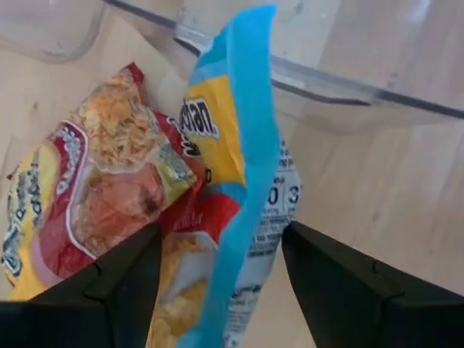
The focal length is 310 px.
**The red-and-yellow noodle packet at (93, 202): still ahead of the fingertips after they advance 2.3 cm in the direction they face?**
no

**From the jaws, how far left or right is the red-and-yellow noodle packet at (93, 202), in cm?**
5 cm left

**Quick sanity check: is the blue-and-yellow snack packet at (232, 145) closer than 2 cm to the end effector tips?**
no

